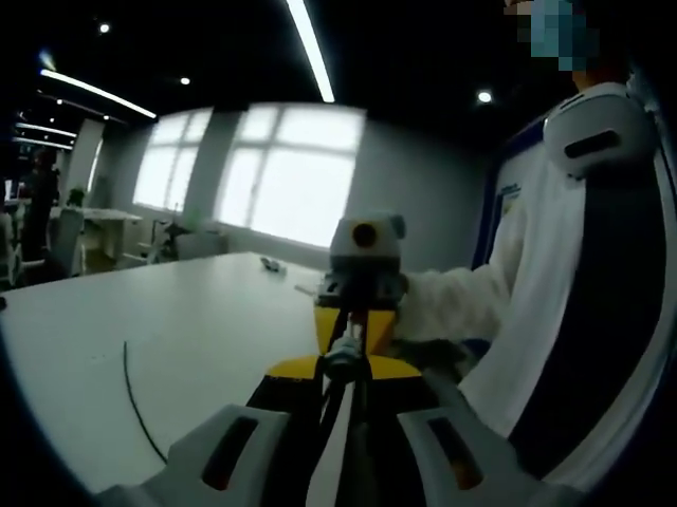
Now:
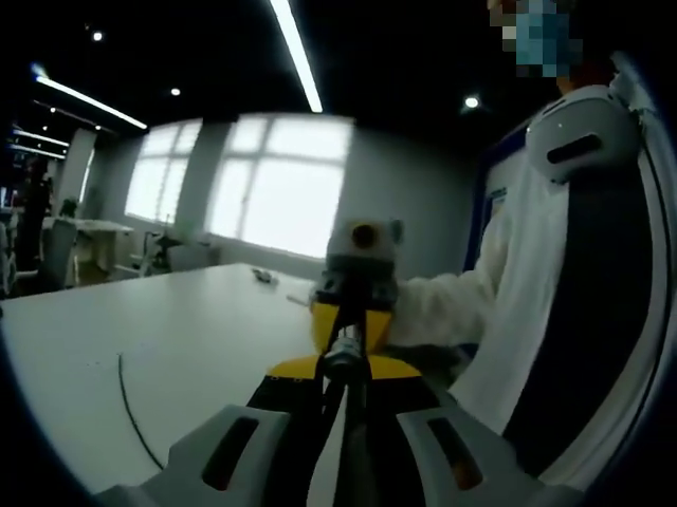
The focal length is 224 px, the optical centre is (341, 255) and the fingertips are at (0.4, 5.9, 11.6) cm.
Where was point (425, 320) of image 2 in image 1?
[439, 314]
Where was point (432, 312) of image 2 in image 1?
[445, 306]
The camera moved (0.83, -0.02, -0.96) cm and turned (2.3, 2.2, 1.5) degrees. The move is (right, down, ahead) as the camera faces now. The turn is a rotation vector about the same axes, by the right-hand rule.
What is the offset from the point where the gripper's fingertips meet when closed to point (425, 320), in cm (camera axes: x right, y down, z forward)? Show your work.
In image 1: (439, 314)
Lens distortion: small
Without the rotation = (439, 314) rotated by (-2.3, -2.2, -1.5) degrees = (432, 320)
Shift in x = 432 - 425 = 7 px, too small to triangulate
Estimated depth ~ 32.1 cm
Right of the camera ~ 13.1 cm
Down from the camera ~ 10.2 cm
From the fingertips = (right, down, depth) - fingertips = (13.1, 10.2, 32.1) - (0.4, 5.9, 11.6) = (12.7, 4.3, 20.5) cm
Between the fingers? no
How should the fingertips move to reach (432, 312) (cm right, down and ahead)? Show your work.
In image 1: (445, 306)
Lens distortion: small
Without the rotation = (445, 306) rotated by (-2.3, -2.2, -1.5) degrees = (437, 312)
Shift in x = 437 - 432 = 5 px, too small to triangulate
Estimated depth ~ 32.0 cm
Right of the camera ~ 14.1 cm
Down from the camera ~ 8.8 cm
From the fingertips = (right, down, depth) - fingertips = (14.1, 8.8, 32.0) - (0.4, 5.9, 11.6) = (13.7, 2.9, 20.4) cm
Between the fingers? no
